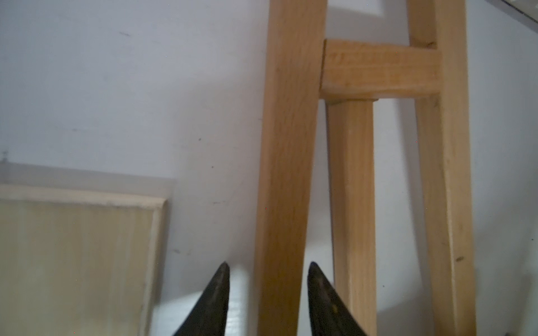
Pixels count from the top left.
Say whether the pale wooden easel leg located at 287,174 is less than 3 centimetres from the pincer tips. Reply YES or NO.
NO
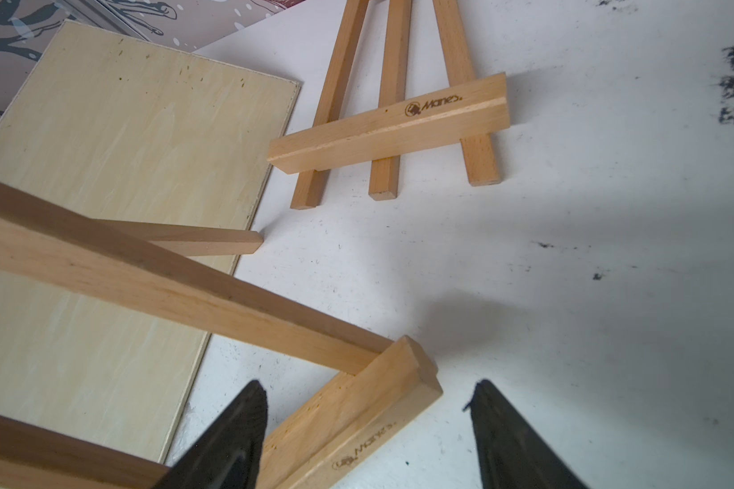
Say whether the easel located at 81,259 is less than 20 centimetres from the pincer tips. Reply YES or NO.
YES
